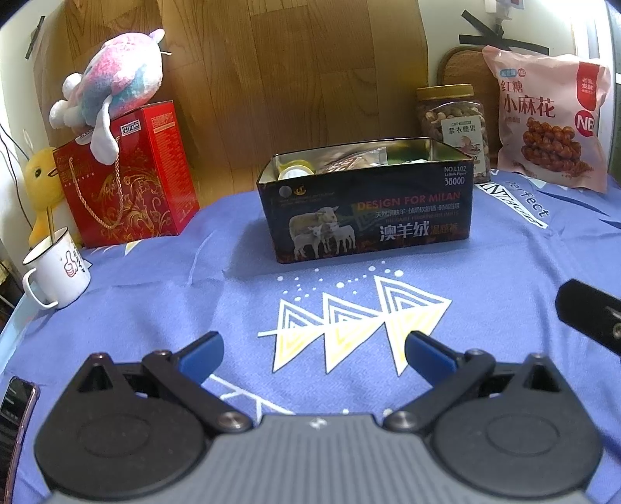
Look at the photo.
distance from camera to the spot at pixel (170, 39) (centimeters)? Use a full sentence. Looking through the camera, the spot at pixel (170, 39) is about 30.5 centimeters away.
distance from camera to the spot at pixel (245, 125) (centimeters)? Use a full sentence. Looking through the camera, the spot at pixel (245, 125) is about 41.0 centimeters away.
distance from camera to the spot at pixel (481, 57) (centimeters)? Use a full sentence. Looking through the camera, the spot at pixel (481, 57) is about 33.1 centimeters away.
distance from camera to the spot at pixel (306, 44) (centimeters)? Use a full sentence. Looking through the camera, the spot at pixel (306, 44) is about 33.2 centimeters away.
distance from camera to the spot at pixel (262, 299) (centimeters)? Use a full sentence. Looking through the camera, the spot at pixel (262, 299) is about 23.5 centimeters away.
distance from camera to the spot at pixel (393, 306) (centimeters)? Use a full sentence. Looking through the camera, the spot at pixel (393, 306) is about 20.7 centimeters away.
